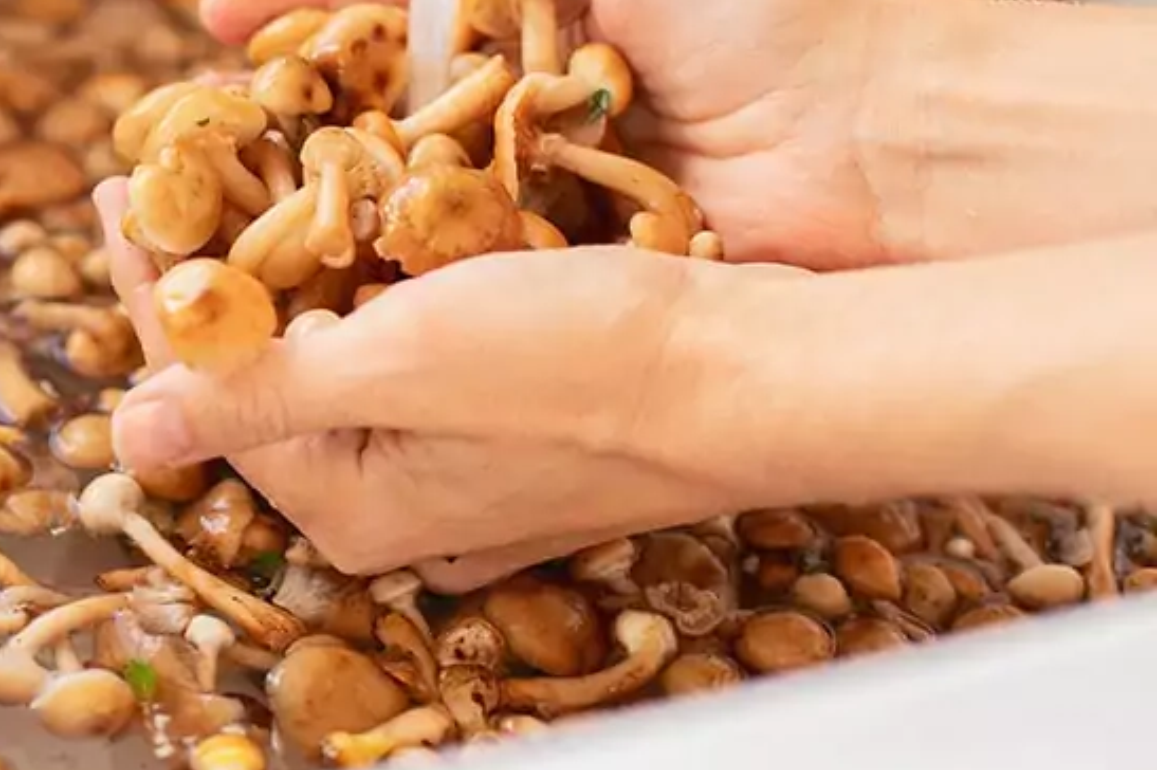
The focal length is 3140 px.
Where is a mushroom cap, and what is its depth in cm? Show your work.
Position in the image: (447, 218)
Opposite edges: (381, 227), (517, 208)
Size in the image = √((517 − 381)² + (227 − 208)²) = 137 px
Physical size ≈ 2.9 cm
Depth = focal length × physical size ÷ size in the image = 3140 × 2.9 ÷ 137 = 66.5 cm
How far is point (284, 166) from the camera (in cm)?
70.3
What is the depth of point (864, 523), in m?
0.733
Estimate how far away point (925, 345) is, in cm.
61.6
